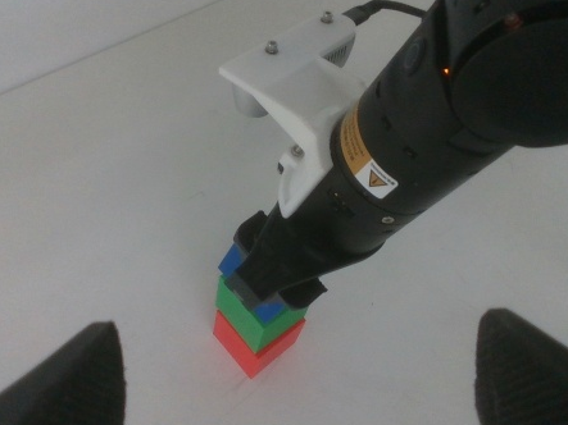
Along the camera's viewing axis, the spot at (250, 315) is 40 cm out.
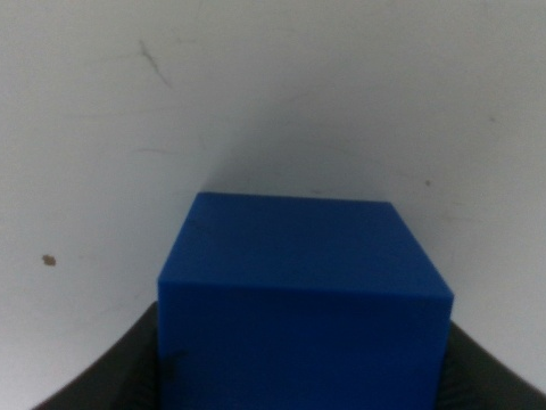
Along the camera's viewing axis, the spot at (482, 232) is 15 cm out.
